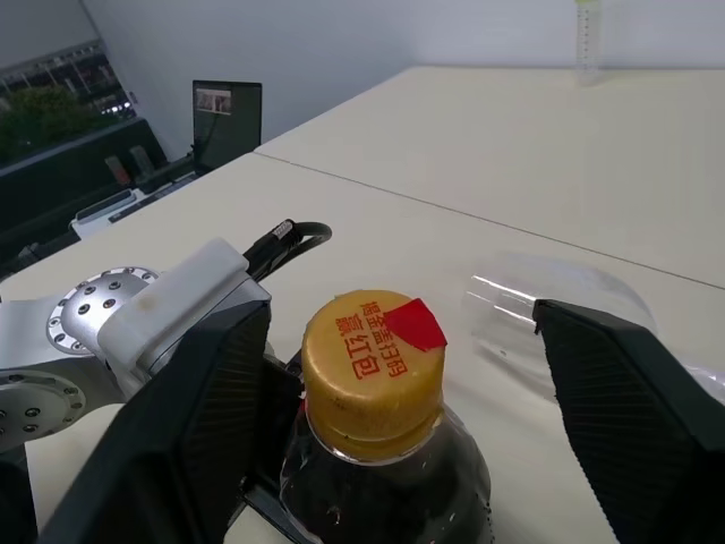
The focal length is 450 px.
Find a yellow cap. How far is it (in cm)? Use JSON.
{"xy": [374, 388], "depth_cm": 8.1}
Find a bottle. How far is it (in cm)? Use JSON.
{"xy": [383, 467], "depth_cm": 9.7}
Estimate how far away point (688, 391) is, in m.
0.064
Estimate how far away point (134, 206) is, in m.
0.994
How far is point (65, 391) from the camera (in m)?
0.206
